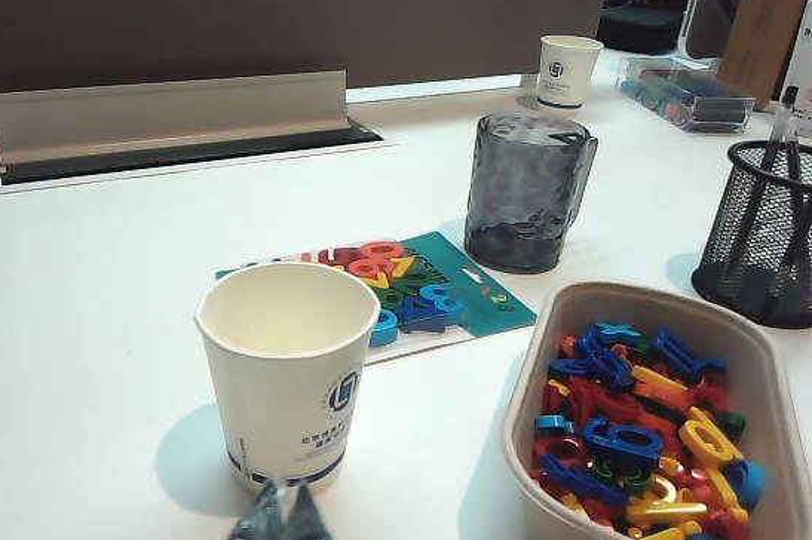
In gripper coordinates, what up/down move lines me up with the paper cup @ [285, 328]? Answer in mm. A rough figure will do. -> down 107
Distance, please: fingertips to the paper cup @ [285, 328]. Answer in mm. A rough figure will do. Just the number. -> 218
